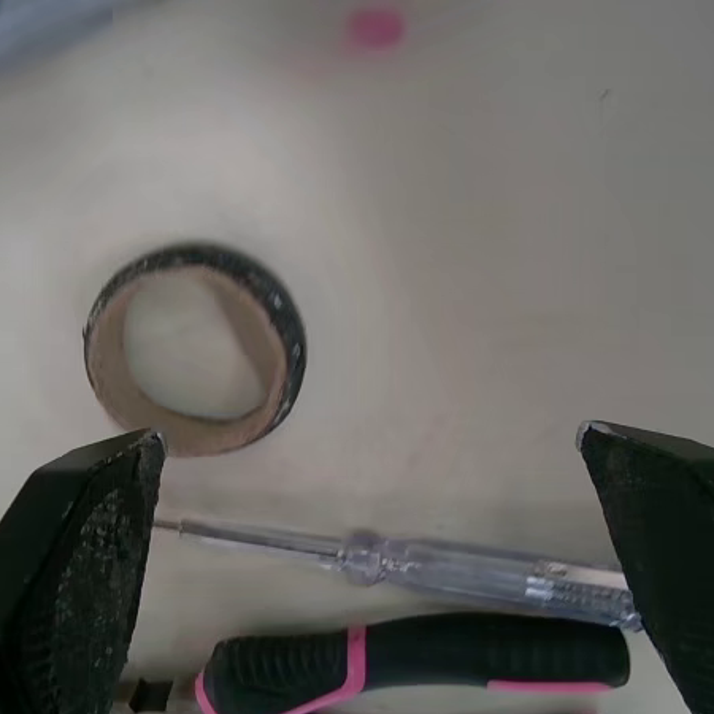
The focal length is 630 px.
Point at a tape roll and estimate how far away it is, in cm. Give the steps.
Position in the image: (264, 318)
Edge pixels: (162, 251), (228, 449)
Size in pixels = sqrt((228 - 162)^2 + (449 - 251)^2) = 209 px
Real size: about 4.0 cm
Distance from the camera = focal length * real size / size in pixels = 630 * 4.0 / 209 = 12.1 cm
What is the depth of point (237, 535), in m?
0.144
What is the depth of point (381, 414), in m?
0.128
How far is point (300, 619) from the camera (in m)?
0.146
